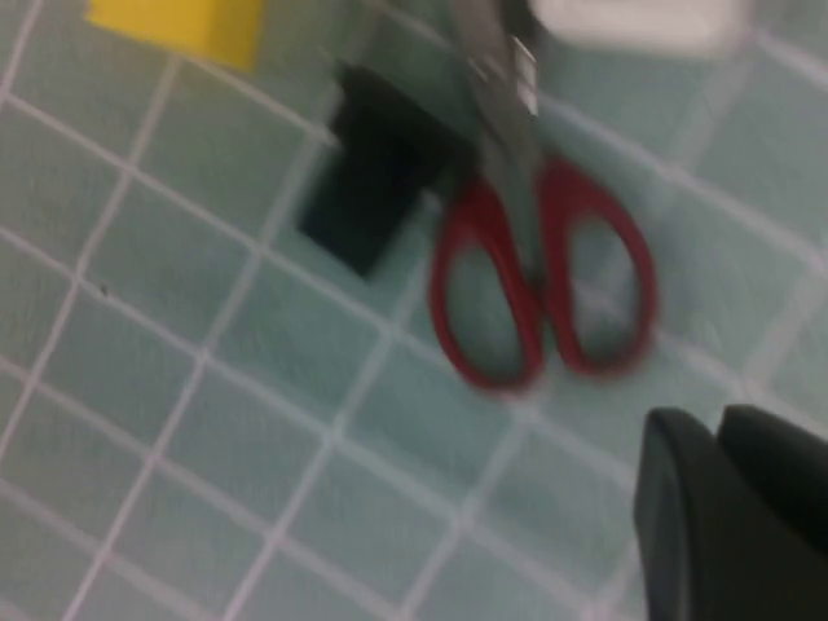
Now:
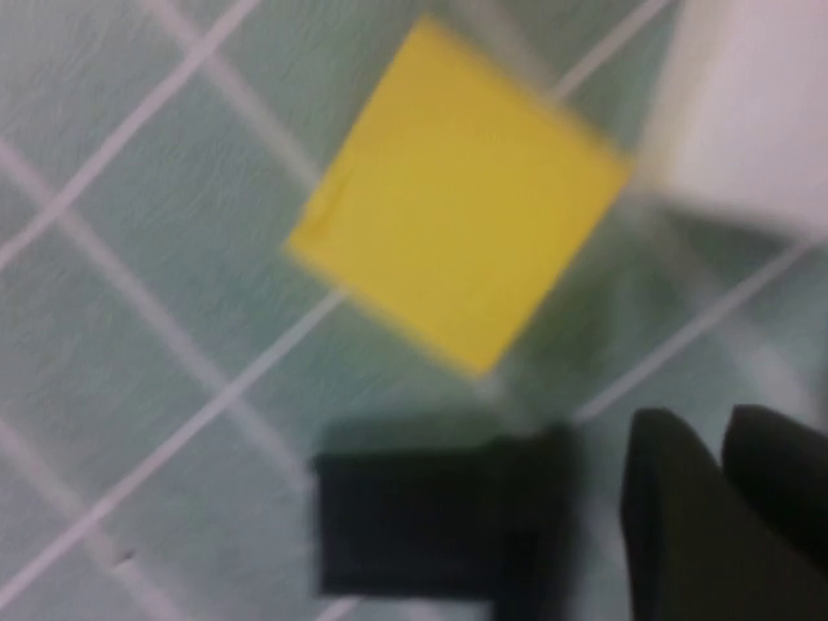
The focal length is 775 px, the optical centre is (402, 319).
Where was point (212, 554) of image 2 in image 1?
[144, 287]
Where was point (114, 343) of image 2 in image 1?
[47, 167]
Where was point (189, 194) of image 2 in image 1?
[61, 59]
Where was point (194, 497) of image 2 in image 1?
[122, 252]
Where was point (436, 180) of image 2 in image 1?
out of view
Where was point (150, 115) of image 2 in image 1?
[27, 20]
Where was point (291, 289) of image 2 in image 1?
[134, 96]
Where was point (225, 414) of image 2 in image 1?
[123, 191]
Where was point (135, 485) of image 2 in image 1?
[86, 256]
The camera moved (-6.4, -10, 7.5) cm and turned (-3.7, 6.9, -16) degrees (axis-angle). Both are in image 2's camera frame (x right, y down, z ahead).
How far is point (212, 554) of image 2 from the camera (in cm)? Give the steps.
Same point in image 1: (144, 287)
Lens distortion: small
With the camera's turn undone = (144, 287) rotated by (3.7, -6.9, 16) degrees = (62, 147)
Parallax in y = 147 − 554 = -407 px
Pixels from centre = 147 − 319 = -172 px
Depth = (focal length × move down − pixels from centre × move ahead) / parallax = (775 × (-10) − (-172) × 7.5) / (-407) = (-7750 − (-1290)) / (-407) = -6460 / (-407) = 15.9 cm
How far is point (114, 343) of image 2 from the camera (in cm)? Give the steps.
Same point in image 1: (47, 167)
Lens distortion: small
With the camera's turn undone = (47, 167) rotated by (3.7, -6.9, 16) degrees = (-11, -10)
Parallax in y = -10 − 343 = -353 px
Pixels from centre = -10 − 319 = -329 px
Depth = (focal length × move down − pixels from centre × move ahead) / parallax = (775 × (-10) − (-329) × 7.5) / (-353) = (-7750 − (-2467.5)) / (-353) = -5282.5 / (-353) = 15.0 cm
